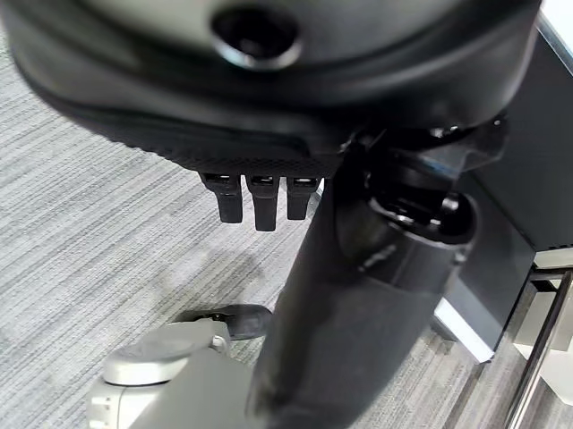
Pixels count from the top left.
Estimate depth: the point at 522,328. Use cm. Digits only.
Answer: 77.8
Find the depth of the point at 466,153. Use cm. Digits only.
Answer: 6.1
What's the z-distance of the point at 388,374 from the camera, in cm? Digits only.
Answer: 7.6
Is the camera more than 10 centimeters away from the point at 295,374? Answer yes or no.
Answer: no
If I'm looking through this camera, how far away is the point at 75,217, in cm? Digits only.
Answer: 53.1
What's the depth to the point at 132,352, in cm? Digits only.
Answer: 26.6
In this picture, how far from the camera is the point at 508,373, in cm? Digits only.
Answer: 79.7
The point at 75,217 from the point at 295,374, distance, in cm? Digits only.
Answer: 62.9
